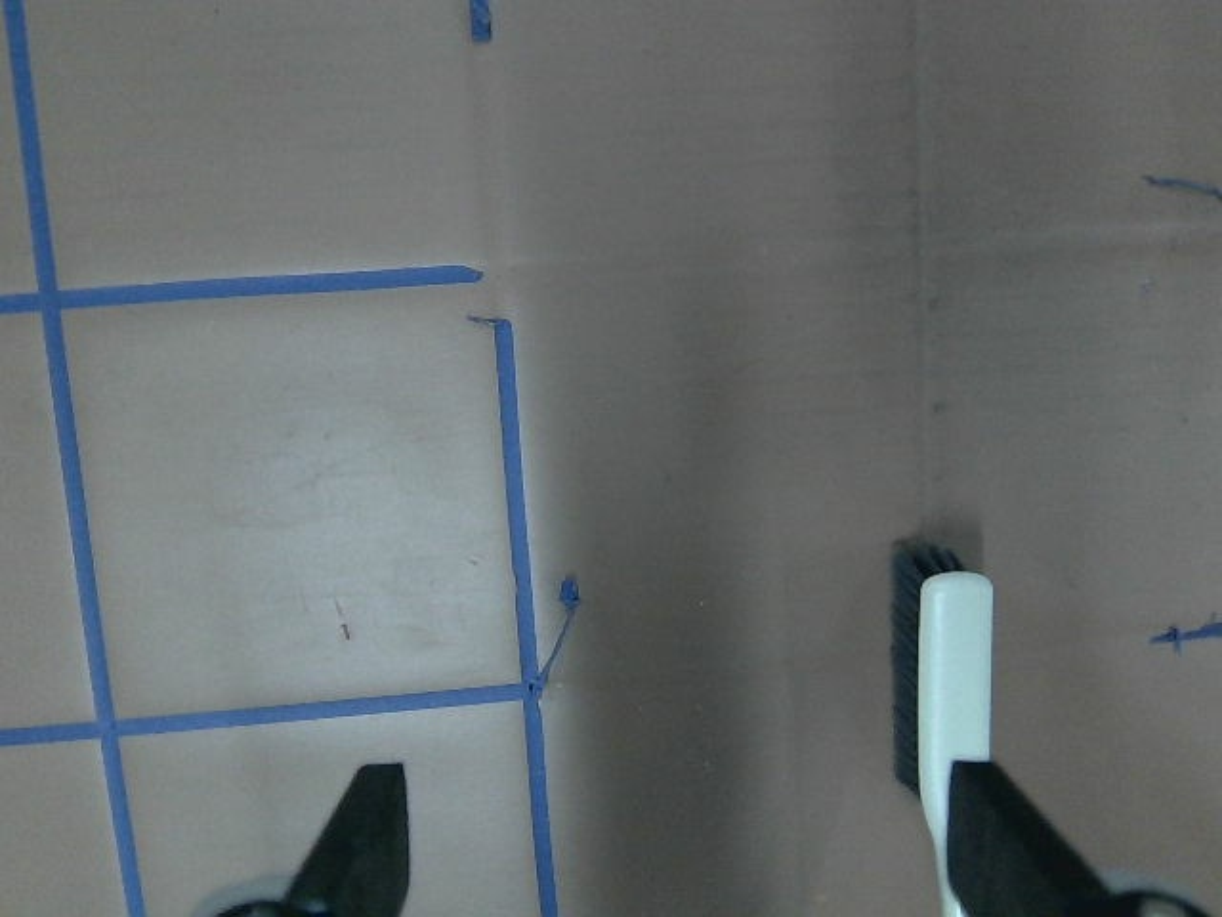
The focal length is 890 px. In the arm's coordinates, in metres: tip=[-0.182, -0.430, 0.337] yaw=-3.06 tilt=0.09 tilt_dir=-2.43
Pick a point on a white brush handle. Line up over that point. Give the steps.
White brush handle: at (957, 600)
Where the gripper would land: (597, 528)
Error right in the image ≈ 0.188 m
Error up in the image ≈ -0.036 m
Image right, in the arm's axes = (cos(yaw), sin(yaw)) = (cos(-3.06), sin(-3.06)) = (-0.997, -0.082)
Image up, in the arm's axes = (-sin(yaw), cos(yaw)) = (0.082, -0.997)
Move = error right * image right + error up * image up = 0.188 * (-0.997, -0.082) + (-0.036) * (0.082, -0.997) = (-0.190, 0.020) m
Goal = tip + move = (-0.182, -0.430) + (-0.190, 0.020) = (-0.372, -0.410) m
Length of the move = sqrt((-0.190)^2 + 0.020^2) = 0.191 m
Lined up already (within 0.02 m)? 0.191 >= 0.02, so no
